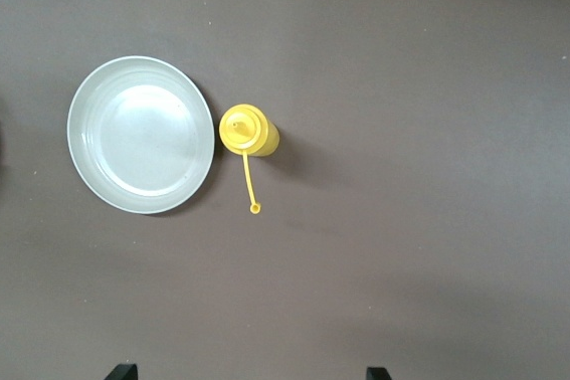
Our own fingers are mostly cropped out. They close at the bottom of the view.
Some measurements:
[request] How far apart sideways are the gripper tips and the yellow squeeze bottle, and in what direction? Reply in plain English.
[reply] Centering the tool tip on the yellow squeeze bottle calls for a sideways translation of 17 millimeters left.
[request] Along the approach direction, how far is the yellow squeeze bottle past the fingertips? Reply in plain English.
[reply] Along where the gripper points, the separation between its tips and the yellow squeeze bottle is 216 millimeters.
